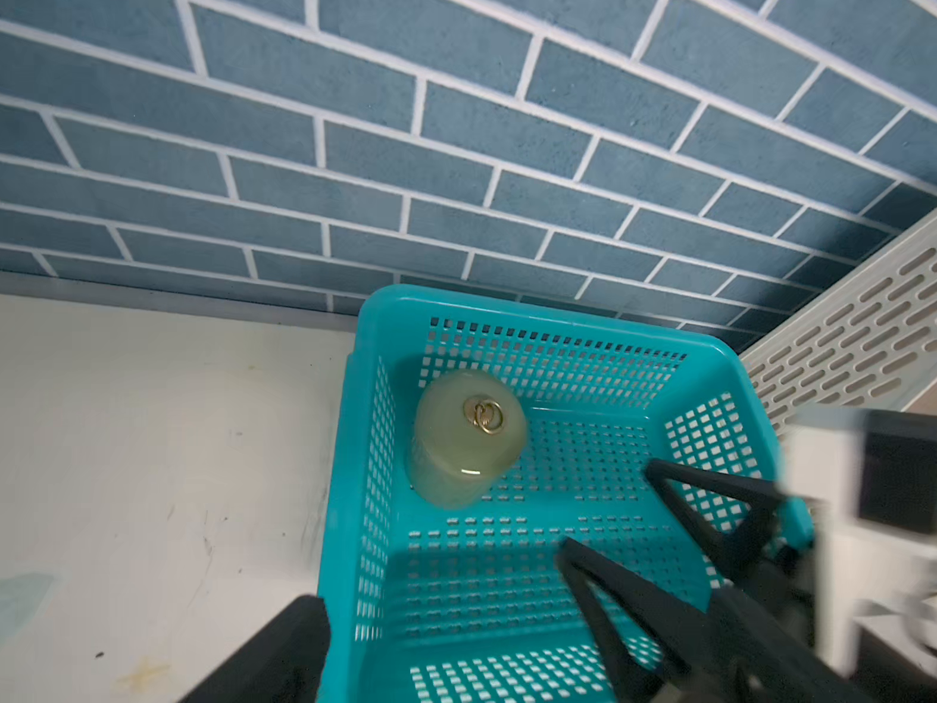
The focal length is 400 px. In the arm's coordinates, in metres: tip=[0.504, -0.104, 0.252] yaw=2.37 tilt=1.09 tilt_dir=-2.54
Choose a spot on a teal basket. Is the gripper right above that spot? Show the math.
Teal basket: pixel (452, 609)
Where the gripper would land: (399, 637)
Error right in the picture: about 0.036 m
Error up in the picture: about 0.016 m
Picture right, in the arm's axes = (cos(yaw), sin(yaw)) = (cos(2.37), sin(2.37)) = (-0.717, 0.697)
Picture up, in the arm's axes = (-sin(yaw), cos(yaw)) = (-0.697, -0.717)
Move = error right * picture right + error up * picture up = 0.036 * (-0.717, 0.697) + 0.016 * (-0.697, -0.717) = (-0.037, 0.014) m
Target = tip + move = (0.504, -0.104) + (-0.037, 0.014) = (0.467, -0.090) m
Distance to move = sqrt((-0.037)^2 + 0.014^2) = 0.040 m
Lined up (within 0.02 m)? 0.040 >= 0.02, so no
